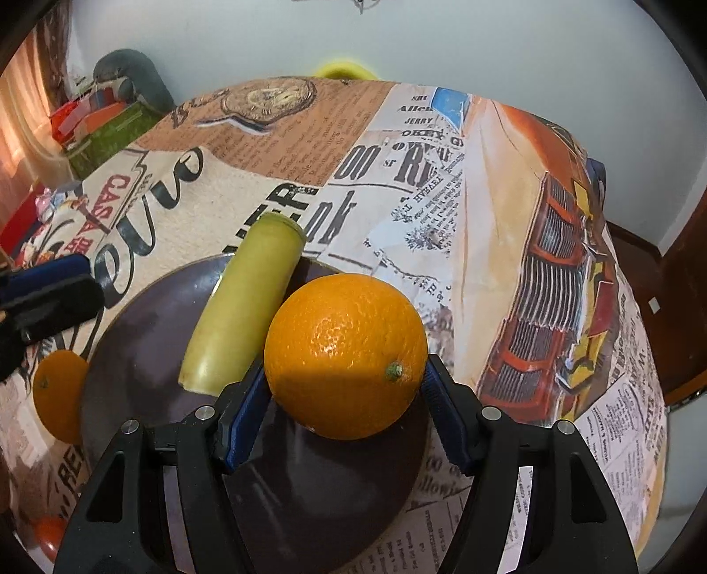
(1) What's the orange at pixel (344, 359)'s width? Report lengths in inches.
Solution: 2.3 inches
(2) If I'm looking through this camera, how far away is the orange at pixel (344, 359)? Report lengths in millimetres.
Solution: 82 millimetres
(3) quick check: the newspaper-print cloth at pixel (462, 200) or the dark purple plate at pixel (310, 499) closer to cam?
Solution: The dark purple plate
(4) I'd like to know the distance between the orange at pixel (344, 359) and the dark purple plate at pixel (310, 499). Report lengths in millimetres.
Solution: 73 millimetres
